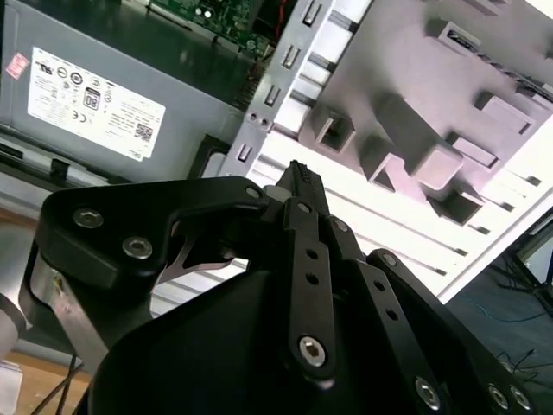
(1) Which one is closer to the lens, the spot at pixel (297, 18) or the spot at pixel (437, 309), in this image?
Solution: The spot at pixel (437, 309).
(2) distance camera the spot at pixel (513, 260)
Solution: 124.6 cm.
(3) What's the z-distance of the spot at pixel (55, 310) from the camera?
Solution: 7.9 cm.
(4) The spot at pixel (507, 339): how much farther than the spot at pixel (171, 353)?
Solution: 165.4 cm.
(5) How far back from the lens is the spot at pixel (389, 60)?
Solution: 32.3 cm.
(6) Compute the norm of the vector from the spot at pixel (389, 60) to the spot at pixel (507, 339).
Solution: 193.6 cm.
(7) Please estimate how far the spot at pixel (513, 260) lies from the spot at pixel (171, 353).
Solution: 149.6 cm.
